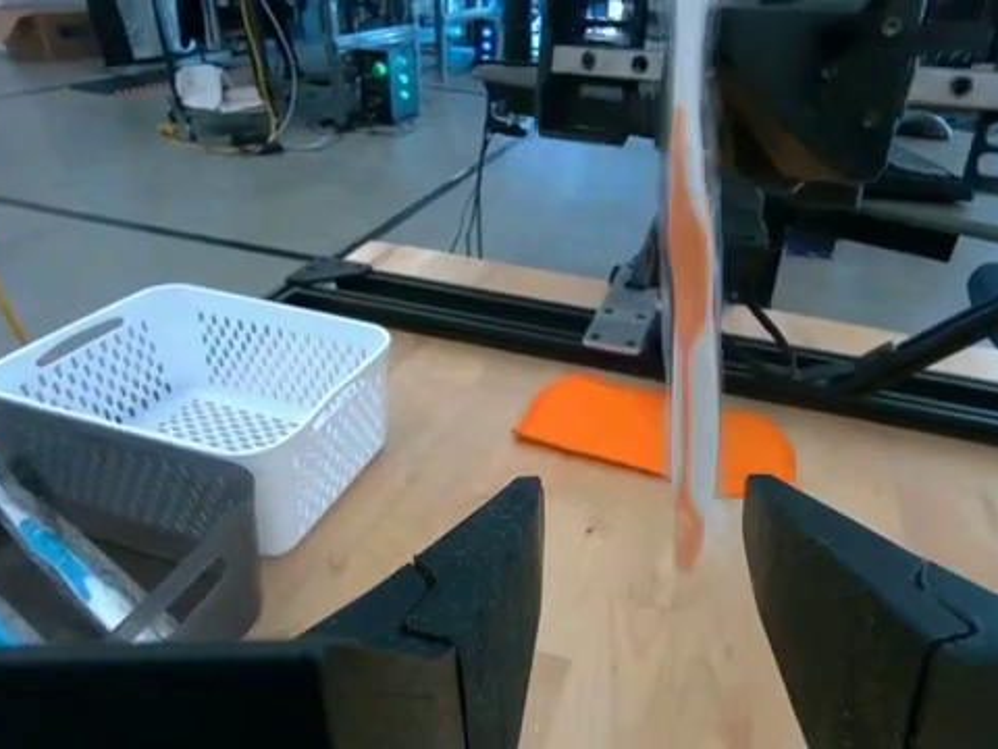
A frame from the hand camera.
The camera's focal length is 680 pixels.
Suppose you stand behind the camera facing the same way. Which shoulder, right or left, is the grey bin at pixel column 152, row 498 farther from?
Answer:
right
Which border of the frame, right or left, lies furthest from the grey bin at pixel column 152, row 498?
Answer:
right
